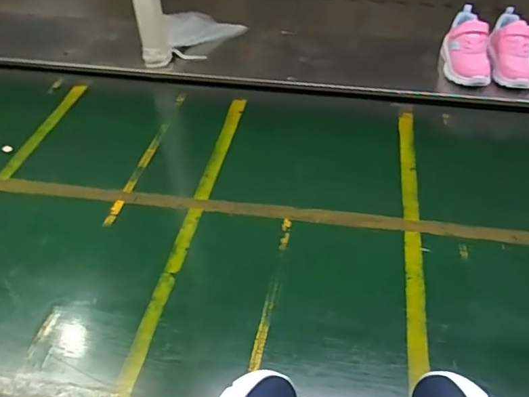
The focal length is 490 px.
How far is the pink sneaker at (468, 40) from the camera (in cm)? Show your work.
Opposite edges: (466, 4), (469, 87)
Physical span across the view ≈ 18.1 cm
Apparent span = √((469 - 466)² + (87 - 4)²) = 83 px
Depth = focal length · physical span / apparent span = 490 · 18.1 / 83 = 106.9 cm
